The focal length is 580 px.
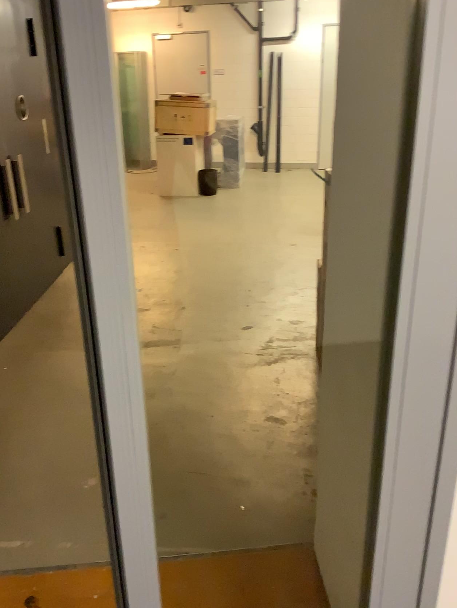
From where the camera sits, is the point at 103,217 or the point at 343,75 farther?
the point at 343,75

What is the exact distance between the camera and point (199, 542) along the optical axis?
2.38 m

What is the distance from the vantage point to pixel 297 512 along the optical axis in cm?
258

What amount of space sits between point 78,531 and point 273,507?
33.3 inches

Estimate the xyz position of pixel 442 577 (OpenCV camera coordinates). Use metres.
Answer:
(0.41, 0.52, 1.12)

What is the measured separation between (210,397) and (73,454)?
0.87 meters

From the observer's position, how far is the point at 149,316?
196 cm

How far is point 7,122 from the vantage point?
4305mm

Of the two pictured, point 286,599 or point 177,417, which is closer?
point 286,599

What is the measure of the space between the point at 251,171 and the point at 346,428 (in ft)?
5.72

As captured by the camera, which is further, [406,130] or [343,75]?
[343,75]

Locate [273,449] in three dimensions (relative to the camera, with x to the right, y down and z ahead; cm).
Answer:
(23, 74, 298)

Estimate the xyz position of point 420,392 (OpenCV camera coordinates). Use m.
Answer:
(0.31, 0.14, 0.93)

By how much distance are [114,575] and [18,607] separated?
1.12m

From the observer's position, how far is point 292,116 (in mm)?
2865

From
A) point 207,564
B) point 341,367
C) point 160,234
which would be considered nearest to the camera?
point 341,367

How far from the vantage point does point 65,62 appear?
28.2 inches

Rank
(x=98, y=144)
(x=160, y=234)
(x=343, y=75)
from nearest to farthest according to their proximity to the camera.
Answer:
(x=98, y=144)
(x=343, y=75)
(x=160, y=234)

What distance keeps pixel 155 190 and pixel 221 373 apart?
2.08m

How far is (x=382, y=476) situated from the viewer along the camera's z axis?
1003 mm

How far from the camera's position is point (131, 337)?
861 mm

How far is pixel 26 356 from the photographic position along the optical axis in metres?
3.95

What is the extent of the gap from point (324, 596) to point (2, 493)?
1.56 metres
